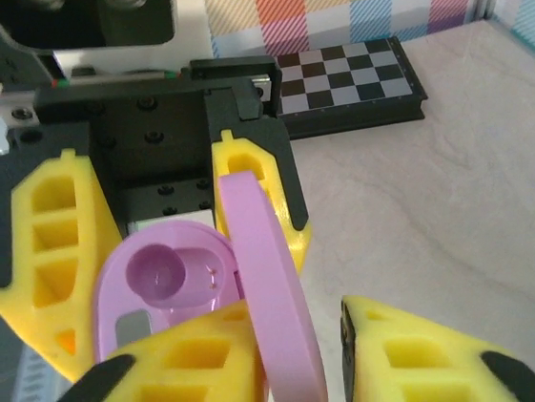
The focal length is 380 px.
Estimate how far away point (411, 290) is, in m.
0.421
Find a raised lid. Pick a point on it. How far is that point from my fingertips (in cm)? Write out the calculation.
Where the fingertips would meet: pixel (306, 315), depth ≈ 9.3 cm
Raised lid: pixel (272, 298), depth ≈ 6.2 cm
Forward = object depth - fingertip depth = 6.2 - 9.3 = -3.1 cm
Right of the fingertips ≈ -0.6 cm
Down from the fingertips ≈ -1.5 cm
Distance = √(forward² + right² + down²) = √((-3.1)² + (-0.6)² + (-1.5)²) = 3.5 cm
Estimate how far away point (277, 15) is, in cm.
68.5
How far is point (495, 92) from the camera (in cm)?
61.3
